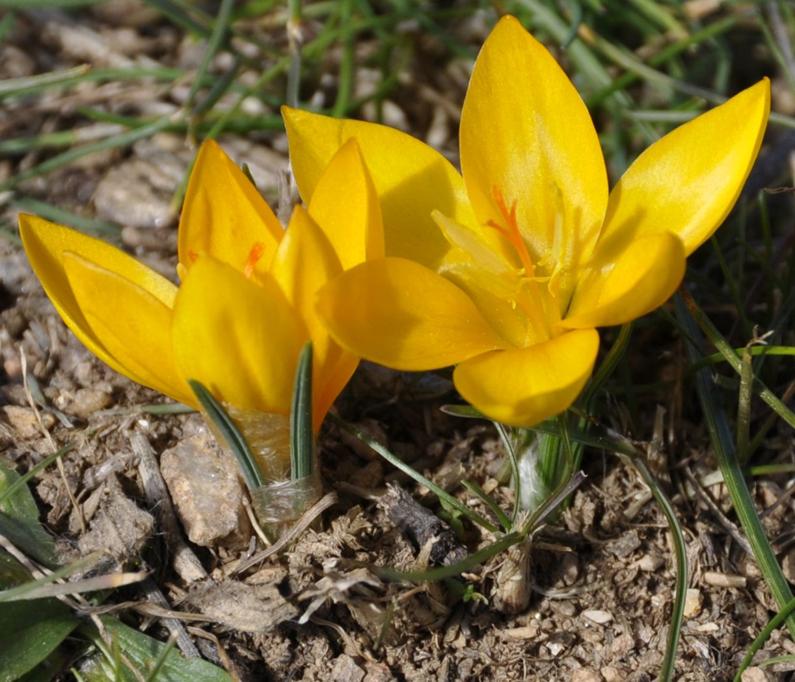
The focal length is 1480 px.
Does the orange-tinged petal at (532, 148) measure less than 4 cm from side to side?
Yes
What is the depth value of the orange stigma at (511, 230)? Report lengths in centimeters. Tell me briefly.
Estimated at 16.7 cm.
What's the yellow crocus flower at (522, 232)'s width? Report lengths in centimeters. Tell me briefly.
Something like 5.3 cm.
